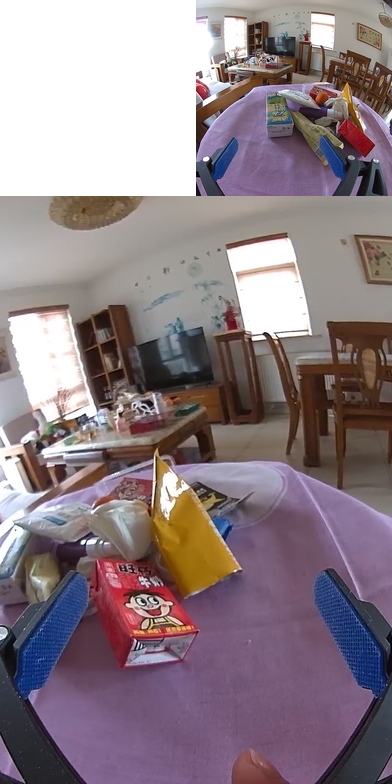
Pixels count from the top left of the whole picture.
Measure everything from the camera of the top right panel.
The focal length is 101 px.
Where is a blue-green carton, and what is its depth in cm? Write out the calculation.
Pixel: (277, 116)
Edges: (266, 115), (290, 113)
Size in the image = √((290 − 266)² + (115 − 113)²) = 24 px
Physical size ≈ 4.8 cm
Depth = focal length × physical size ÷ size in the image = 101 × 4.8 ÷ 24 = 20.2 cm
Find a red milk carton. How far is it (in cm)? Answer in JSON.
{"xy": [356, 138], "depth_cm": 14.8}
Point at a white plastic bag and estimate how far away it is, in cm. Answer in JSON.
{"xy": [300, 98], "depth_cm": 24.0}
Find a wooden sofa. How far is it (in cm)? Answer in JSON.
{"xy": [204, 101], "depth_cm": 64.5}
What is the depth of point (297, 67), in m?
3.116
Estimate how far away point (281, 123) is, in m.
0.184
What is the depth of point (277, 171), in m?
0.145
